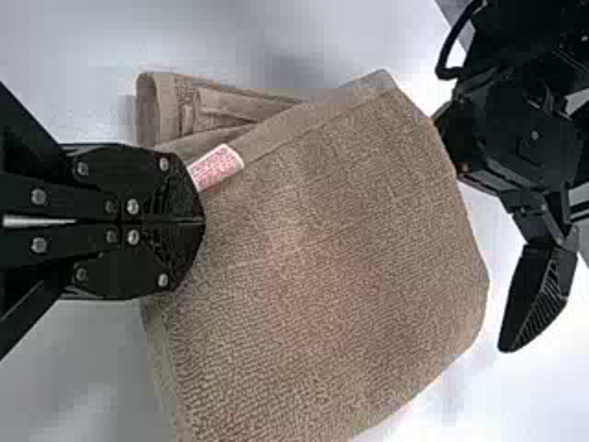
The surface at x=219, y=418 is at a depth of 0.159 metres.
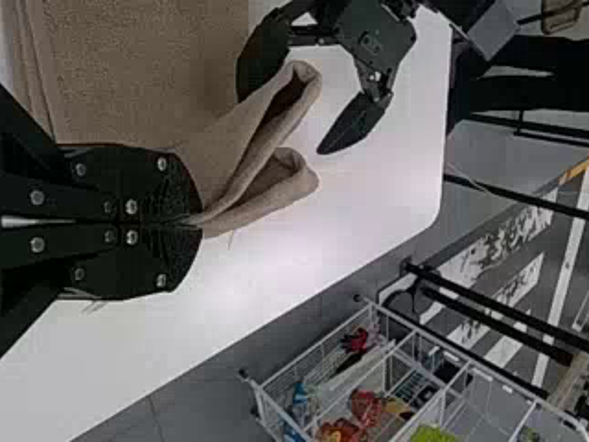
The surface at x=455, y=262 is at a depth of 2.737 metres.
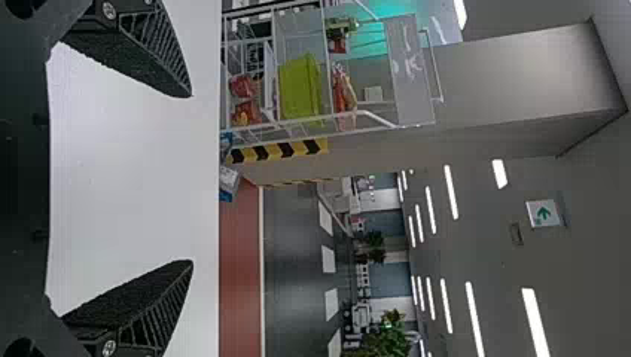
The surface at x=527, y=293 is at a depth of 3.485 metres.
